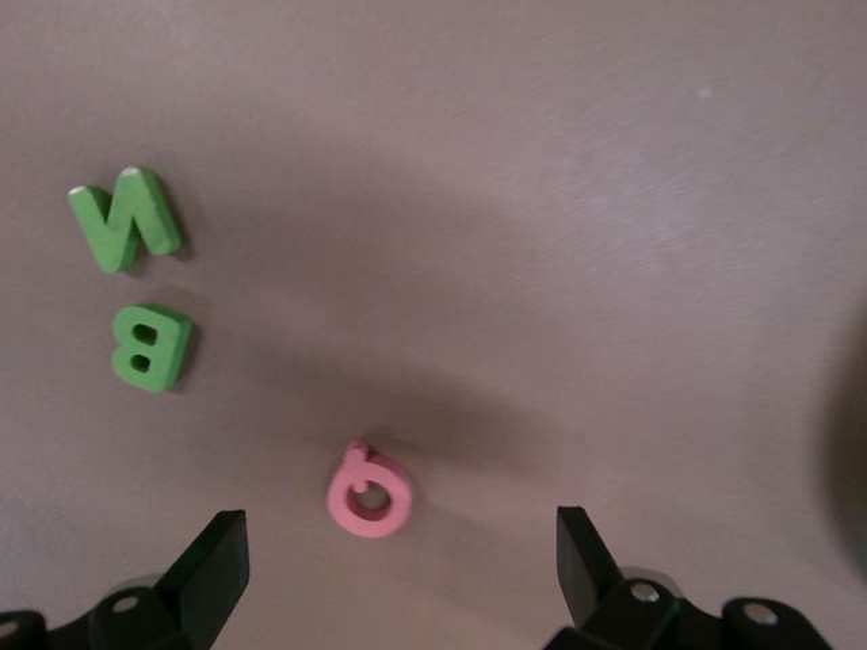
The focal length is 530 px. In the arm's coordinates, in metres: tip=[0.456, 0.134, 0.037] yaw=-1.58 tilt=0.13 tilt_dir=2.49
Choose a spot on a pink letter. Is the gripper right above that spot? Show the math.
Pink letter: at (367, 493)
Spot straight below the gripper: (416, 456)
Error right in the picture ≈ -0.020 m
Error up in the picture ≈ -0.016 m
Picture right, in the arm's axes = (cos(yaw), sin(yaw)) = (cos(-1.58), sin(-1.58)) = (-0.009, -1.000)
Picture up, in the arm's axes = (-sin(yaw), cos(yaw)) = (1.000, -0.009)
Move = error right × picture right + error up × picture up = -0.020 × (-0.009, -1.000) + (-0.016) × (1.000, -0.009) = (-0.016, 0.020) m
Goal = tip + move = (0.456, 0.134) + (-0.016, 0.020) = (0.440, 0.154) m
Distance to move = √((-0.016)² + 0.020²) = 0.026 m
Lined up (within 0.02 m)? 0.026 ≥ 0.02, so no
